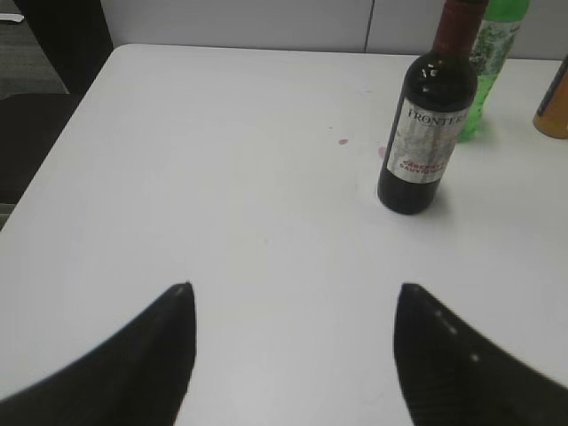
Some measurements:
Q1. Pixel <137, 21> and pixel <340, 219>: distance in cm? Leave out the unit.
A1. 46.7

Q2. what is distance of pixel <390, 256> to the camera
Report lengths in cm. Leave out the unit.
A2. 41.8

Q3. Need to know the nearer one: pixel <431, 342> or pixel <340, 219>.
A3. pixel <431, 342>

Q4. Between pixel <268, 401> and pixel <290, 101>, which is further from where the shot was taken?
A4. pixel <290, 101>

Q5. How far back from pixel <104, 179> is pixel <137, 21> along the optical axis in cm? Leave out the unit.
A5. 18.9

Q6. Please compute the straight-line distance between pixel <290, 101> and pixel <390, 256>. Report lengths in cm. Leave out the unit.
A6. 27.8

